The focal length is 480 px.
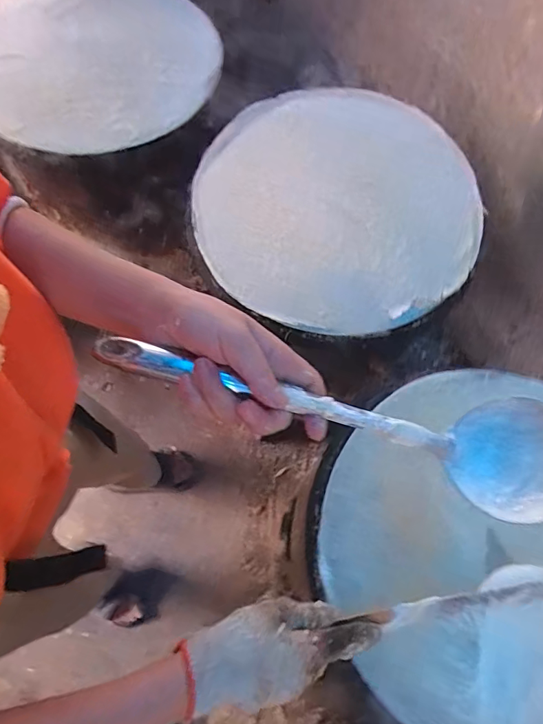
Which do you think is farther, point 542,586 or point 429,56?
point 429,56

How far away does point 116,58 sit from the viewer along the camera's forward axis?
2.361 feet

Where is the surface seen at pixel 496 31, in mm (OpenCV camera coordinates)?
(421, -619, 904)

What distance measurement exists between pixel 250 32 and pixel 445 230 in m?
0.447

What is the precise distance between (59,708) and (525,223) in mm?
1015

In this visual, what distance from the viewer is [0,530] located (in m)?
0.330

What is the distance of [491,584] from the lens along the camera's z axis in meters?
0.447

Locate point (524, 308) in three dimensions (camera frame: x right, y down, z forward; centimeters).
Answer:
(51.4, -10.9, 97.5)

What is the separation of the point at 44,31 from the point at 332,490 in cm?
80.7

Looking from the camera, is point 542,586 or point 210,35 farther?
point 210,35

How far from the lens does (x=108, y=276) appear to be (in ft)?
1.136

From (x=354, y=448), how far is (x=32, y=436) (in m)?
0.305

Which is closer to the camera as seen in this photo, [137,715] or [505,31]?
[137,715]

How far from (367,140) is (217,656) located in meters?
0.637

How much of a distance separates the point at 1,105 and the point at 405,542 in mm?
779

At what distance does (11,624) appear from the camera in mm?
607

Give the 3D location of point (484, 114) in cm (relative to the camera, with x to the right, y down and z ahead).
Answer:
(44.2, -51.3, 99.8)

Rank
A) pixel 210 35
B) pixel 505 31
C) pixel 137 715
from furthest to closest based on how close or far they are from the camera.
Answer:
pixel 505 31
pixel 210 35
pixel 137 715

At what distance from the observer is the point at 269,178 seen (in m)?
0.634

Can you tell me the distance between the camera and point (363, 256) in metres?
0.601

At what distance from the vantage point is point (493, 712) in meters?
0.435

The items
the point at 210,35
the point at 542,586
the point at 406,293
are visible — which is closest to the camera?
the point at 542,586

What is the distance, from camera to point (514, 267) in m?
0.999
